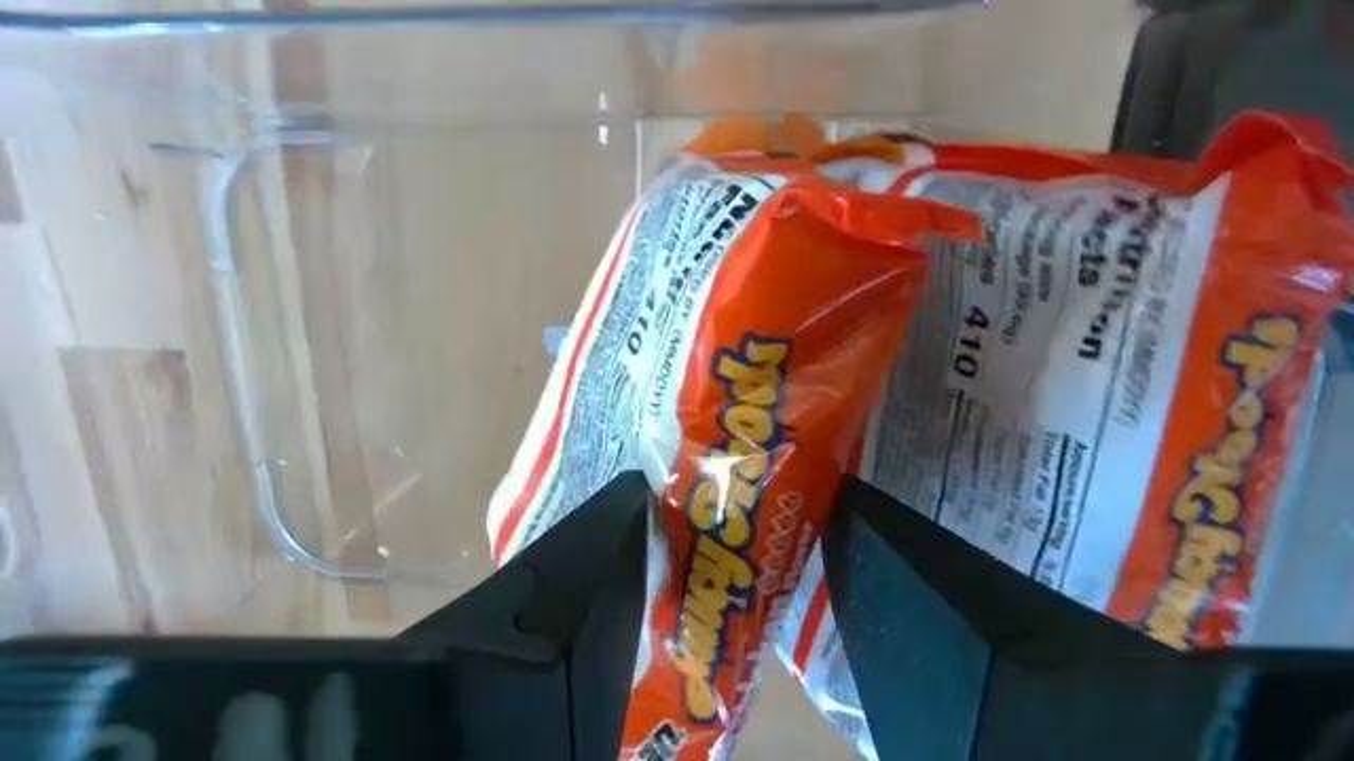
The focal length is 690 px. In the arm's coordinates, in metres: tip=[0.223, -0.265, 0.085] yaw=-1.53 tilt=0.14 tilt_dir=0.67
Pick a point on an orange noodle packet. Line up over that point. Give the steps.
Orange noodle packet: pixel (728, 457)
Spot straight below the gripper: (744, 505)
Error right in the image ≈ -0.002 m
Error up in the image ≈ 0.013 m
Image right, in the arm's axes = (cos(yaw), sin(yaw)) = (cos(-1.53), sin(-1.53)) = (0.041, -0.999)
Image up, in the arm's axes = (-sin(yaw), cos(yaw)) = (0.999, 0.041)
Move = error right · image right + error up · image up = -0.002 · (0.041, -0.999) + 0.013 · (0.999, 0.041) = (0.013, 0.003) m
Goal = tip + move = (0.223, -0.265) + (0.013, 0.003) = (0.236, -0.262) m
Length of the move = √(0.013² + 0.003²) = 0.013 m
Lined up before the move (within 0.02 m)? 0.013 < 0.02, so yes
